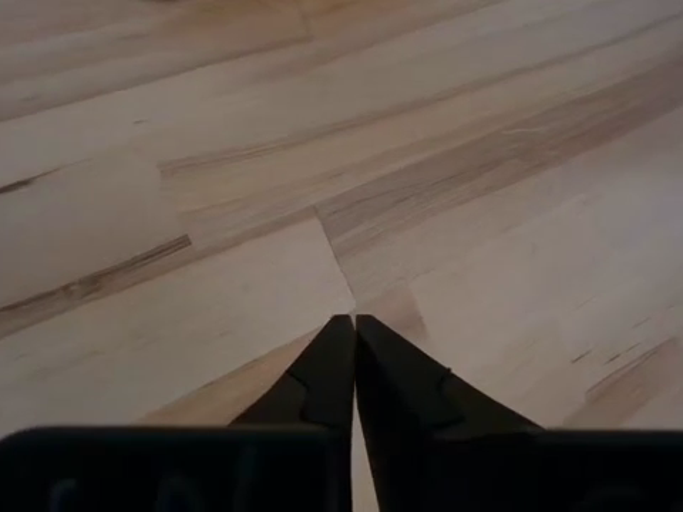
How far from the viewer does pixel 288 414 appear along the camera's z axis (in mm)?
60

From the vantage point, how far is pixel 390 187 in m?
0.203

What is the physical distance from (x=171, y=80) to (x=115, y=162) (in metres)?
0.039

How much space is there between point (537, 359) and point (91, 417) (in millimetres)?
192

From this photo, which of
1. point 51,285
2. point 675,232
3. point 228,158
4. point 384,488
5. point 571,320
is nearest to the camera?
point 384,488

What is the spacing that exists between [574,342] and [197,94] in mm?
208

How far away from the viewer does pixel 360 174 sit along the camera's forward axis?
0.199 m

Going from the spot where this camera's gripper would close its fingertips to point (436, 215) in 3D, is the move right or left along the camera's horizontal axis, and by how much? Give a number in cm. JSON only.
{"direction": "right", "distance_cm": 3.9}

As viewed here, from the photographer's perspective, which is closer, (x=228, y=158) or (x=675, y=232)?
(x=228, y=158)

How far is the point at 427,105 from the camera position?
0.215m

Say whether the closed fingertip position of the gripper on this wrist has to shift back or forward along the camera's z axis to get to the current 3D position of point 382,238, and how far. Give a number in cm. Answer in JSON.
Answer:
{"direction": "forward", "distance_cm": 9.0}

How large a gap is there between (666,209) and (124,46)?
0.286 metres

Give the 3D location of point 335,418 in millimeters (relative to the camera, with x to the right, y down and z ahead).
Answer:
(-1, 21, 60)

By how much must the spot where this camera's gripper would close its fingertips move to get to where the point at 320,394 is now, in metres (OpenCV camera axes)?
(-0.006, 0.000, -0.043)

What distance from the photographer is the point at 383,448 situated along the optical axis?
0.248 feet

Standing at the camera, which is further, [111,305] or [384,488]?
[111,305]

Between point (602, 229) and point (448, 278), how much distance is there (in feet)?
0.322

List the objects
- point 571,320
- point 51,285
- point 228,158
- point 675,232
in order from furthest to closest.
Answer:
point 675,232 → point 571,320 → point 228,158 → point 51,285

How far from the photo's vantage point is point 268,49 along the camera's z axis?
0.189 m

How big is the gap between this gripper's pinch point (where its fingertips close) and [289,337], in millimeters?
75

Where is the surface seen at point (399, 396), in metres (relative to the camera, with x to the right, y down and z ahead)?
(0.008, 0.020, 0.067)

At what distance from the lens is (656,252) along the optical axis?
0.854 ft

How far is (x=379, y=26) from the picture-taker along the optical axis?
0.689 ft

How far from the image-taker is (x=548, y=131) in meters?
0.240

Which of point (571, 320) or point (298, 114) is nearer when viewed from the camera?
point (298, 114)

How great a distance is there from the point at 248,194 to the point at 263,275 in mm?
32

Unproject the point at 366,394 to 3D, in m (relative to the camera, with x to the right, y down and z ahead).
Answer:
(0.004, 0.026, 0.086)
